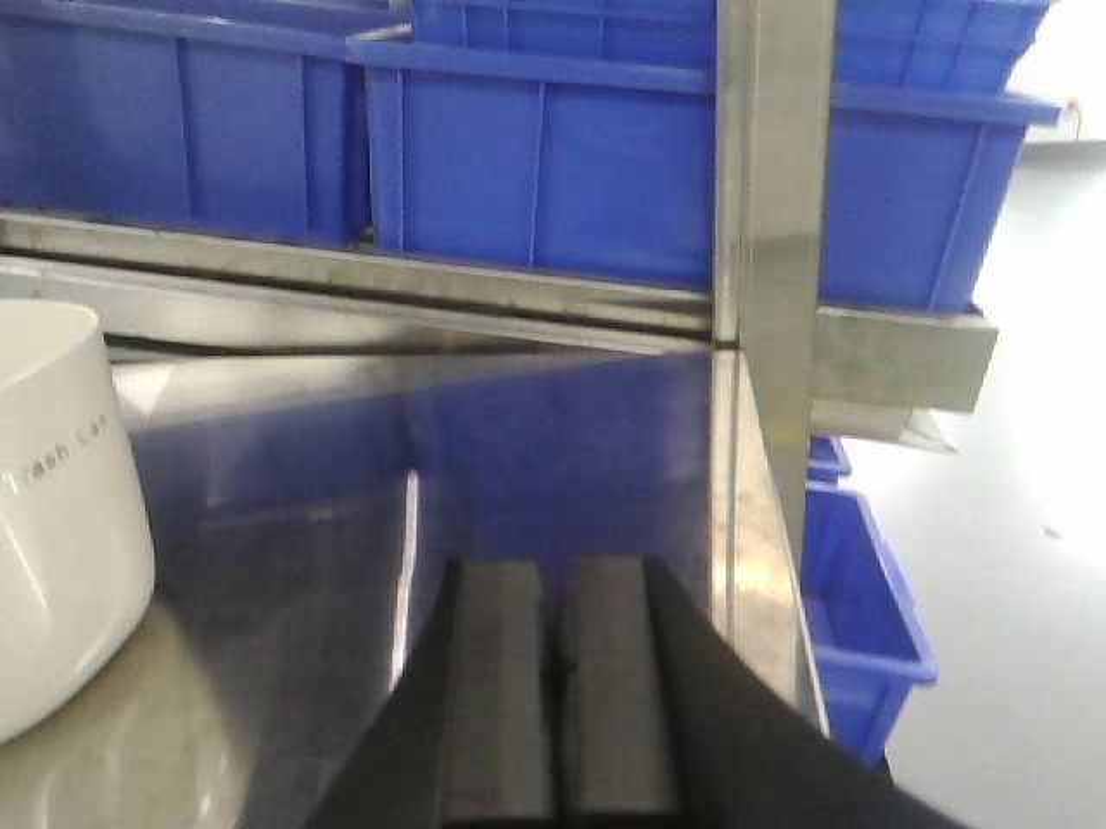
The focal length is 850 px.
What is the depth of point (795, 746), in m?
0.074
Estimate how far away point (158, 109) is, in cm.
65.0
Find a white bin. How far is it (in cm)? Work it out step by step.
Location: (52, 536)
Edges: (77, 304), (77, 691)
Size in pixels = 691 − 304 = 387 px
Actual size ≈ 13.3 cm
Distance from the camera = focal length × actual size ÷ size in pixels = 850 × 13.3 ÷ 387 = 29.2 cm
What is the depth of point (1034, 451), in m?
1.803
